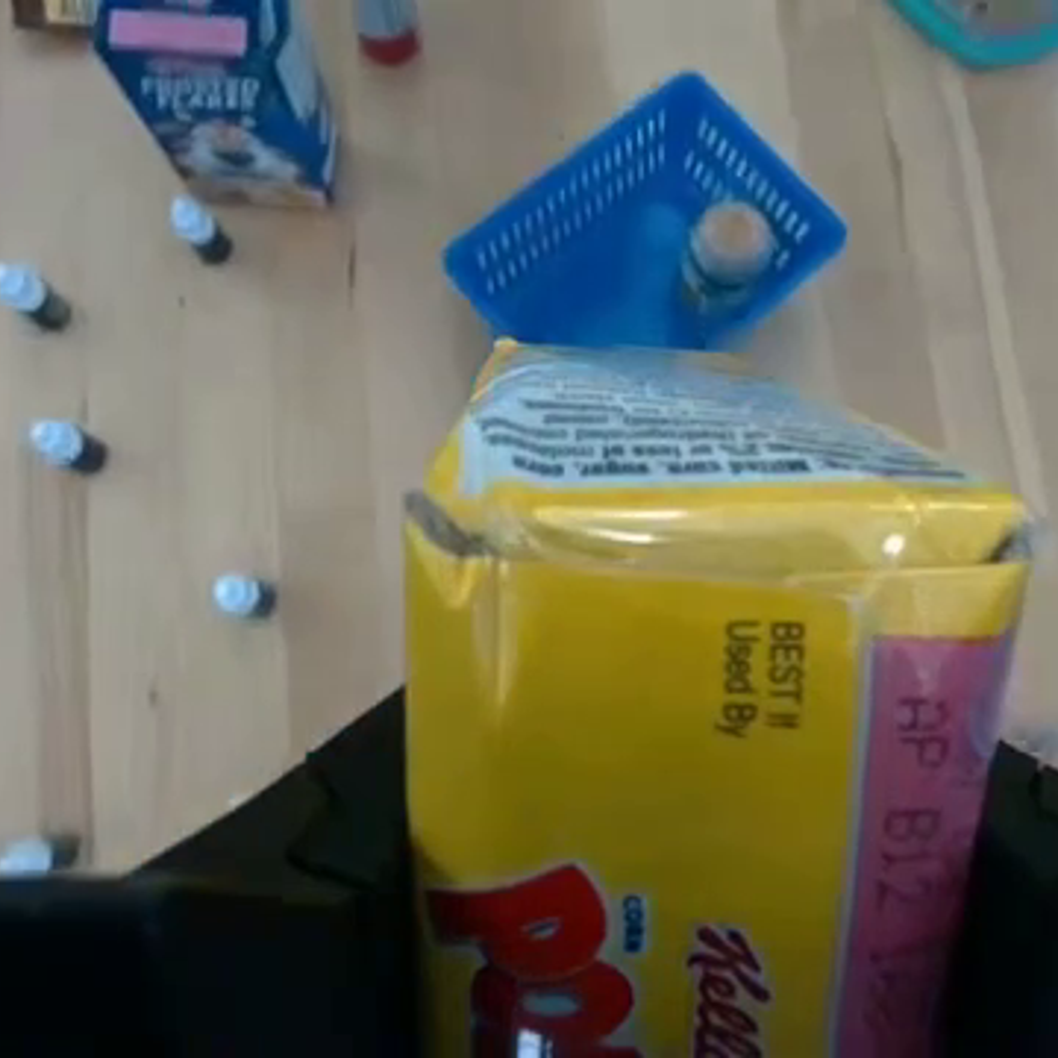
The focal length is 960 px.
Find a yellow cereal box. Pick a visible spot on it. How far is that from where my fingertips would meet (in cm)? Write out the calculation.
Where the fingertips would meet: at (653, 690), depth ~ 10.9 cm
Yellow cereal box: at (697, 677), depth ~ 6.1 cm
Forward = object depth - fingertip depth = 6.1 - 10.9 = -4.8 cm
Right of the fingertips ~ -0.2 cm
Down from the fingertips ~ -0.9 cm
Distance = sqrt(forward**2 + right**2 + down**2) = sqrt((-4.8)**2 + (-0.2)**2 + (-0.9)**2) = 4.9 cm
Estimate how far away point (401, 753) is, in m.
0.077
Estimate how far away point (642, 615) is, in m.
0.061
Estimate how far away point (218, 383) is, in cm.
47.9
